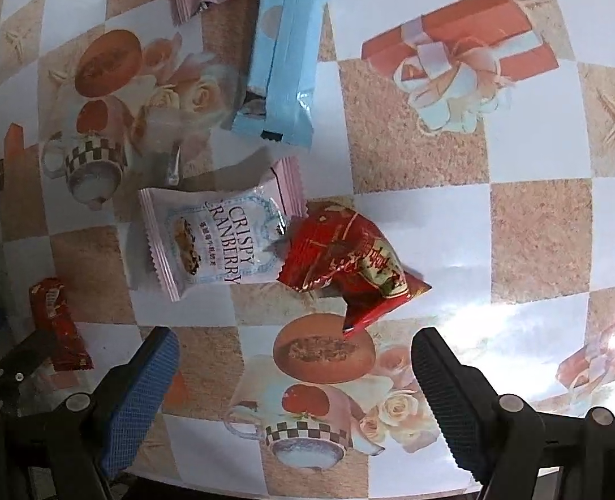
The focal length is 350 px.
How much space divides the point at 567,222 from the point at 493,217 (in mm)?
48

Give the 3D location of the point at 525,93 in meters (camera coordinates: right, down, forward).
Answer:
(0.112, -0.077, 0.138)

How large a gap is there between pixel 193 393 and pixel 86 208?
136 mm

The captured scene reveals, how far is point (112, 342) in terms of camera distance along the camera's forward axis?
0.205m

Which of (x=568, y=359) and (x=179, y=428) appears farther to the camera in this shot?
(x=179, y=428)

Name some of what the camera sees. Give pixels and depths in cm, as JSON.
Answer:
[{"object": "cranberry packet", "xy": [218, 247], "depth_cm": 15.6}]

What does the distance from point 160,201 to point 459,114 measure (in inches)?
5.90

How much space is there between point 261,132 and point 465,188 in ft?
0.333

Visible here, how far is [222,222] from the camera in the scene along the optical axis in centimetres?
15.2

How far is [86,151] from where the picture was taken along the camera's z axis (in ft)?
0.583

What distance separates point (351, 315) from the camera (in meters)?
0.153

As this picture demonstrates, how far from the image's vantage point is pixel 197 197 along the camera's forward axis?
153 mm

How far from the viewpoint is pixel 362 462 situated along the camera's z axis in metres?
0.195

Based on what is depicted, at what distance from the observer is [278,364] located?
18.7 cm

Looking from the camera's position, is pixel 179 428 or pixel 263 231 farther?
pixel 179 428

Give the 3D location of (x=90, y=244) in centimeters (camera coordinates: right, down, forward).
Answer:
(-13.8, -0.2, 19.2)

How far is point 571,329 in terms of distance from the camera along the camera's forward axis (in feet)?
0.528
